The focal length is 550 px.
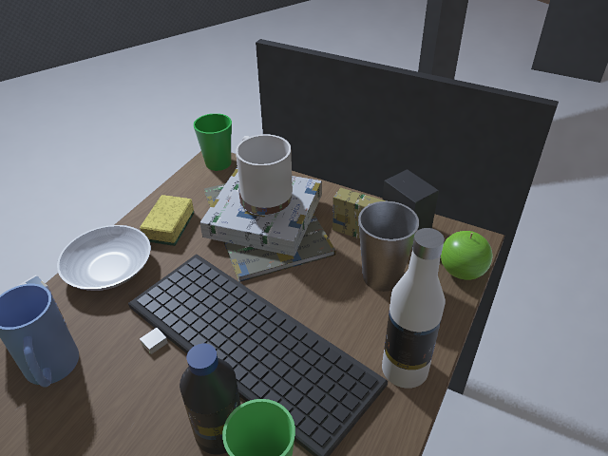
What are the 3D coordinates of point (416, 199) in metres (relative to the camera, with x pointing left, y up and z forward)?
(-0.169, 0.042, 0.821)

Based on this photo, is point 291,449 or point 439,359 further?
point 439,359

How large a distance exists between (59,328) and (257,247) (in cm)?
31.0

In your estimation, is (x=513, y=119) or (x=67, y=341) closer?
(x=67, y=341)

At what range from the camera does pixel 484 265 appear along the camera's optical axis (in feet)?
2.58

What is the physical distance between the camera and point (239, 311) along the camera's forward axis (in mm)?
765

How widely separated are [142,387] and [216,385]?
18.5 centimetres

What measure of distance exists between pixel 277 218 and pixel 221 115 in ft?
0.90

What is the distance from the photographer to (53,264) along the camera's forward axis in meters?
1.99

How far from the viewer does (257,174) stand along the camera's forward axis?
79.3cm

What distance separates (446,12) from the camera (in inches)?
70.02

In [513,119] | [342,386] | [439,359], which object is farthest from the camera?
[513,119]

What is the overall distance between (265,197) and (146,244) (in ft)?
0.67

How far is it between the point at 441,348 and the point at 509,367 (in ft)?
3.40

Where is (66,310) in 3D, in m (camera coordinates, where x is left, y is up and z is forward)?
(0.345, -0.119, 0.794)

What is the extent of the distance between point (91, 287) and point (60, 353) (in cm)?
12.1

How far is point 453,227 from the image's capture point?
35.89 inches

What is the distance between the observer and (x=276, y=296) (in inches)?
31.71

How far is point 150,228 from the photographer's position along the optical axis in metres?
0.88

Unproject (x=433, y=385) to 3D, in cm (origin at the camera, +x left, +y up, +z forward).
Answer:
(-16.4, -19.9, 69.2)

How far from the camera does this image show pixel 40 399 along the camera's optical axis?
0.69 m

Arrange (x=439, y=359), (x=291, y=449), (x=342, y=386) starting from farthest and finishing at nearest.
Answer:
1. (x=439, y=359)
2. (x=342, y=386)
3. (x=291, y=449)

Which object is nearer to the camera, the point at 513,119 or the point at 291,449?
the point at 291,449
